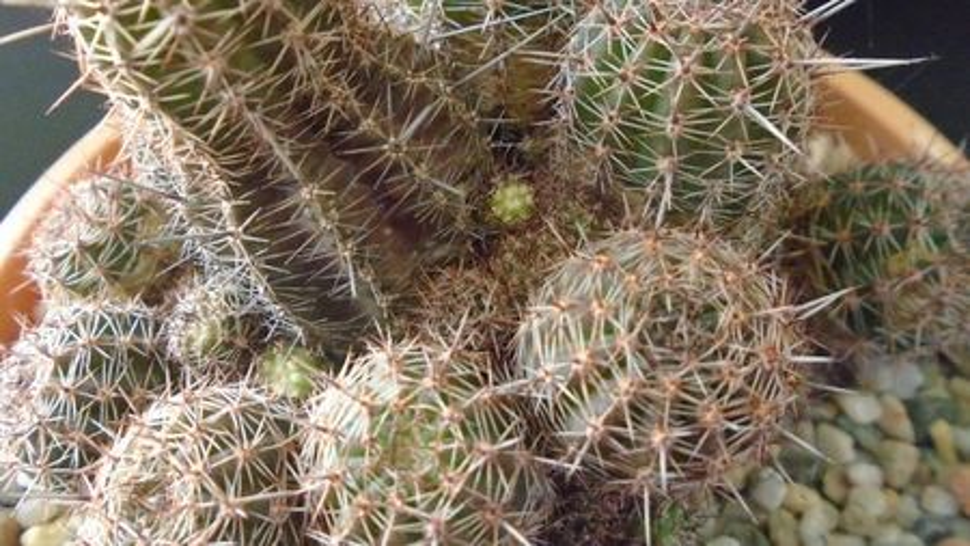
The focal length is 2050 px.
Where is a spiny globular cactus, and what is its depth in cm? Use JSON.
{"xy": [660, 359], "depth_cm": 21.8}
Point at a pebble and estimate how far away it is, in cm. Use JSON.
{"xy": [891, 376], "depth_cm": 27.1}
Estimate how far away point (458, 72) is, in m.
0.244
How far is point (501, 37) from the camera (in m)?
0.245
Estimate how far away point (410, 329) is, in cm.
24.0
